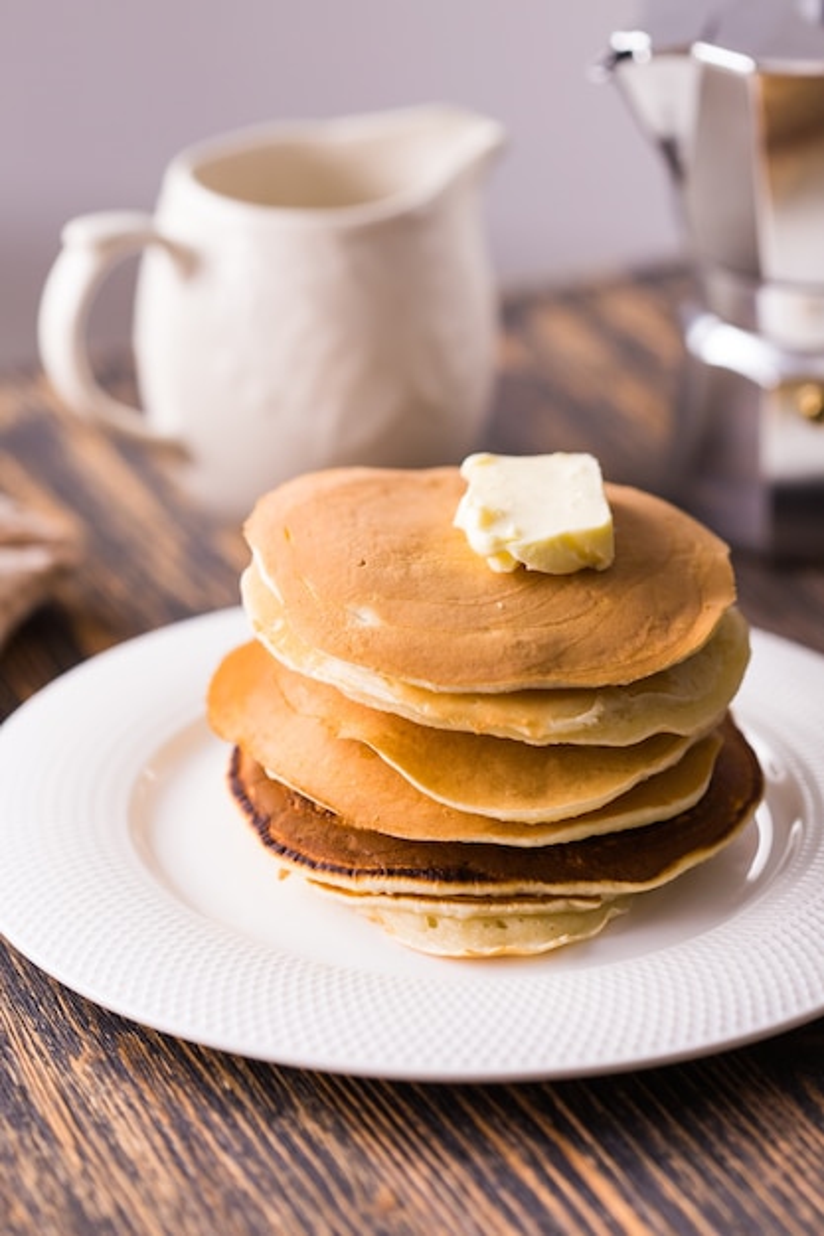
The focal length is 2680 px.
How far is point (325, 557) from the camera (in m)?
0.62
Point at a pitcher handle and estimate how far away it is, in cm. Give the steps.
Pixel: (76, 307)
Edges: (87, 417), (93, 214)
Apparent span = √((93 - 87)² + (417 - 214)²) = 203 px
Actual span ≈ 6.2 cm
Depth = focal length · actual span / apparent span = 2680 · 6.2 / 203 = 81.9 cm
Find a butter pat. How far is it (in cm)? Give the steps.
Pixel: (536, 512)
Edges: (465, 494), (611, 530)
Apparent span = √((611 - 465)² + (530 - 494)²) = 150 px
Actual span ≈ 3.5 cm
Depth = focal length · actual span / apparent span = 2680 · 3.5 / 150 = 62.5 cm
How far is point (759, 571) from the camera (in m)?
0.82
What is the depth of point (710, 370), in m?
0.84
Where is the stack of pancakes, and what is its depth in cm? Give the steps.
Pixel: (483, 713)
Edges: (234, 650), (759, 784)
Apparent span = √((759 - 234)² + (784 - 650)²) = 542 px
Actual span ≈ 12.4 cm
Depth = focal length · actual span / apparent span = 2680 · 12.4 / 542 = 61.3 cm
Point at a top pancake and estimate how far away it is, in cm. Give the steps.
Pixel: (467, 611)
Edges: (253, 551), (720, 615)
Apparent span = √((720 - 253)² + (615 - 551)²) = 471 px
Actual span ≈ 10.8 cm
Depth = focal length · actual span / apparent span = 2680 · 10.8 / 471 = 61.5 cm
